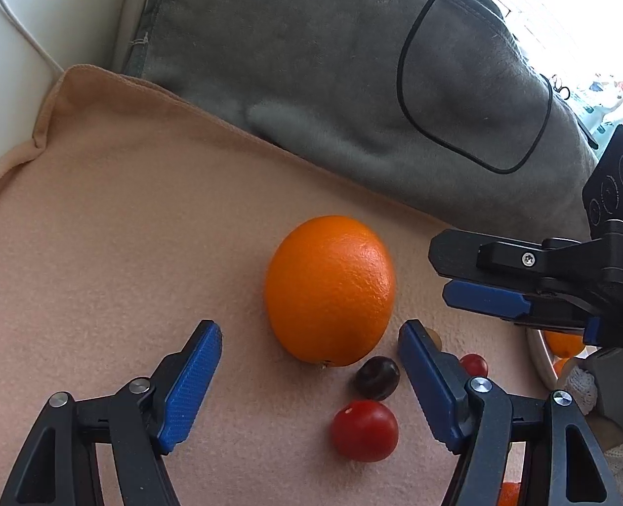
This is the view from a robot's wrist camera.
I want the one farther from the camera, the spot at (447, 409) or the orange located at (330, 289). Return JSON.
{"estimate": "orange located at (330, 289)"}
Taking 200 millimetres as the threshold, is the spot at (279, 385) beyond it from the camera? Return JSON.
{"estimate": false}
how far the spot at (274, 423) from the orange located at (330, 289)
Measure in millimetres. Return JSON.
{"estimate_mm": 68}
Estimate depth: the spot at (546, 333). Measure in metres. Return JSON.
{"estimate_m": 0.277}
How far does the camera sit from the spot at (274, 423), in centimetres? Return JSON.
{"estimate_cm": 12.3}
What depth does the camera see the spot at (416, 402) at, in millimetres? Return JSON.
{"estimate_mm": 163}
